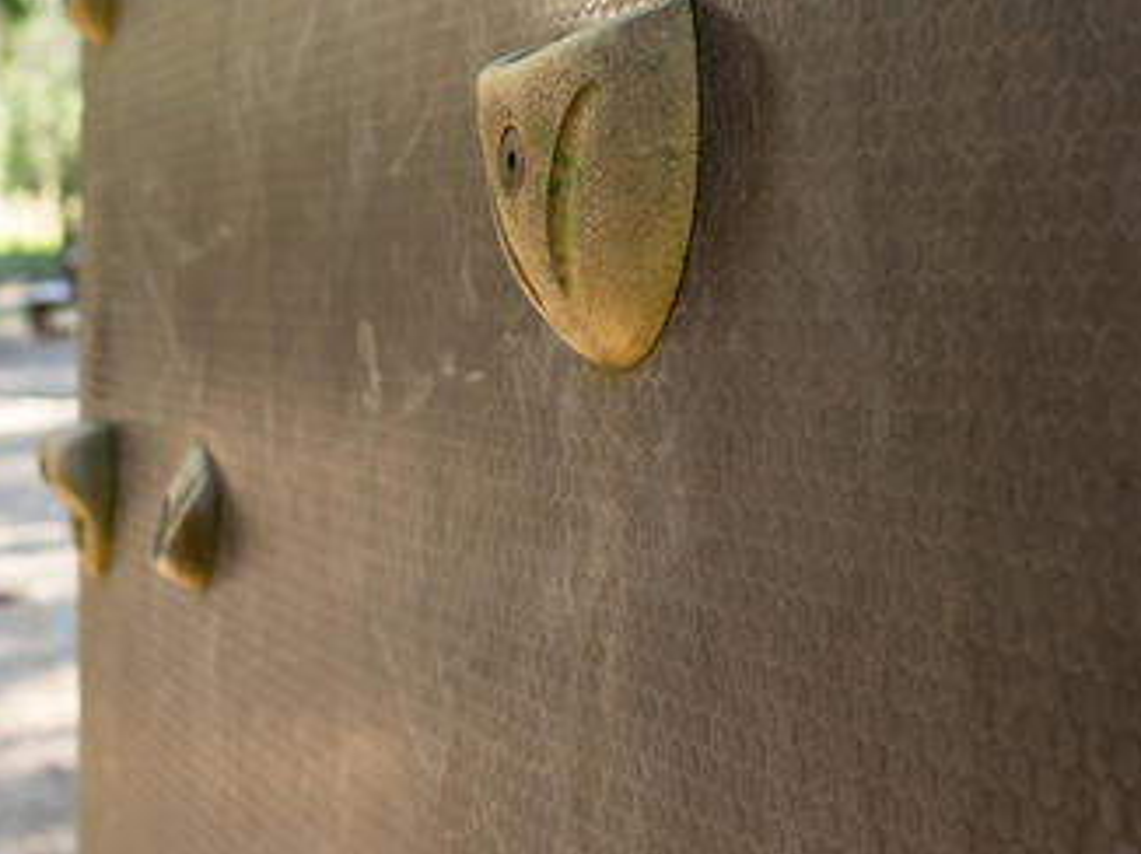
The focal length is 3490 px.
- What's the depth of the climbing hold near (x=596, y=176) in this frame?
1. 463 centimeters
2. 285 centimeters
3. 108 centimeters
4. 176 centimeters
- 3
